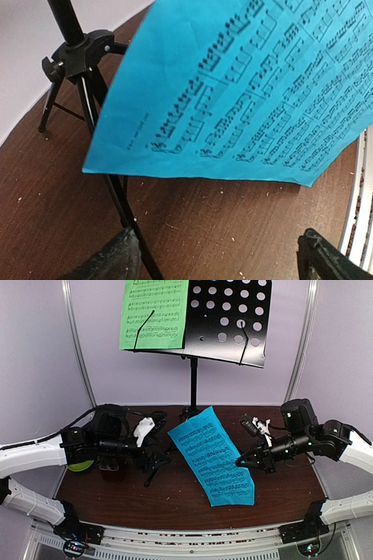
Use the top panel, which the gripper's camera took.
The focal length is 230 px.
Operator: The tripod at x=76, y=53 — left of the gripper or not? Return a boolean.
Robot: True
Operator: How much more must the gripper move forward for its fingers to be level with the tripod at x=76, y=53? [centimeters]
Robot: 11.3
